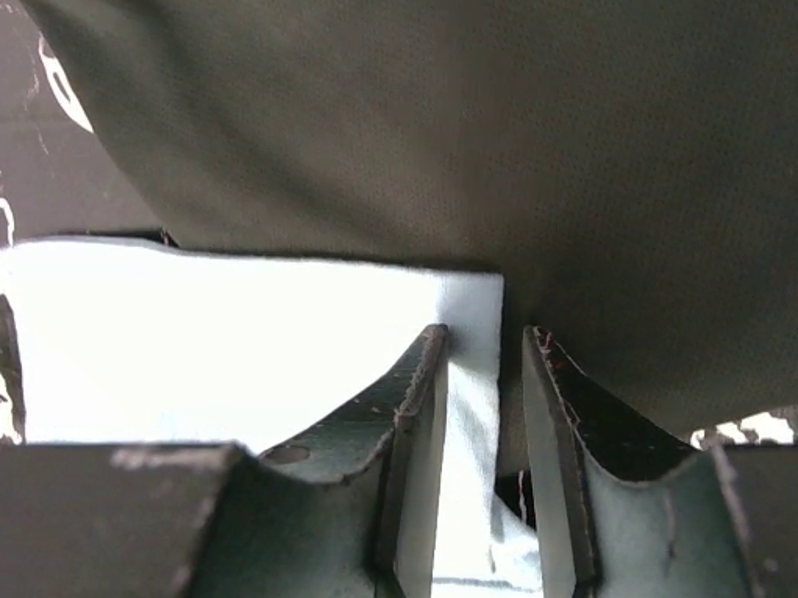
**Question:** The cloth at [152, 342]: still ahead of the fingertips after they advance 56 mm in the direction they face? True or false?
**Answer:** false

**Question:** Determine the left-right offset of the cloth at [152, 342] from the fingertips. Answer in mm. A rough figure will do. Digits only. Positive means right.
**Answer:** -108

